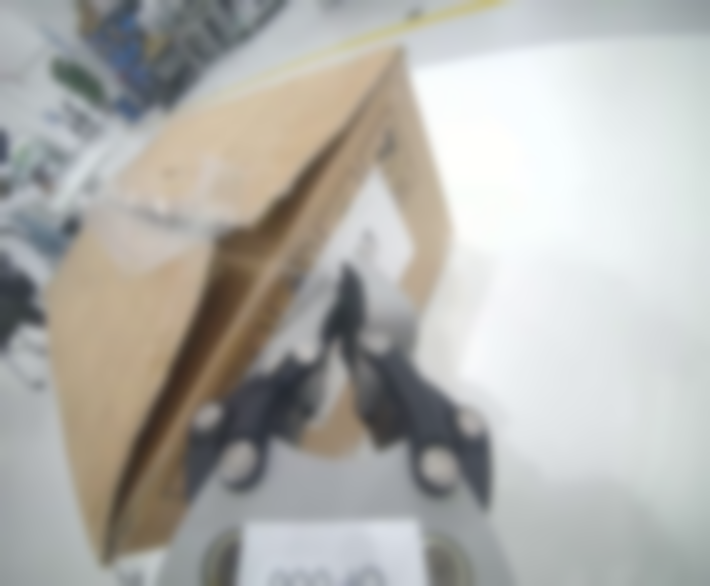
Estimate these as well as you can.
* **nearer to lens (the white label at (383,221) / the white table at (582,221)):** The white label
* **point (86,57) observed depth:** 373.8cm
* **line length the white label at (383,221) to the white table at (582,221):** 16.9cm
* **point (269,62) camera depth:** 265.9cm
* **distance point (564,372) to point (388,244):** 14.2cm
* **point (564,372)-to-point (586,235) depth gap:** 2.6cm
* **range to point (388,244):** 16.2cm
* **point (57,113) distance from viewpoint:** 417.4cm
